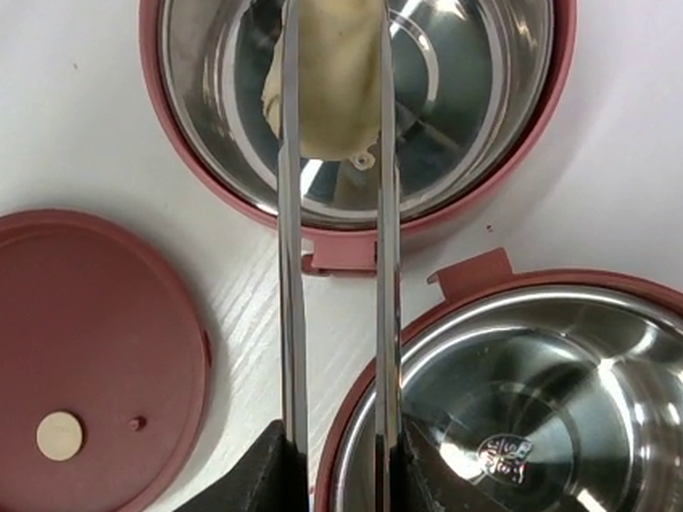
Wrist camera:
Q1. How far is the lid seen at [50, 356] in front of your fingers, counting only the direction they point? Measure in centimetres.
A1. 9.7

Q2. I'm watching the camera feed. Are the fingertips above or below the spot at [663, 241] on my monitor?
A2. below

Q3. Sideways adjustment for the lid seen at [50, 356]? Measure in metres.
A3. 0.129 left

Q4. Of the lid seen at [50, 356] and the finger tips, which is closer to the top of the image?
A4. the lid seen at [50, 356]

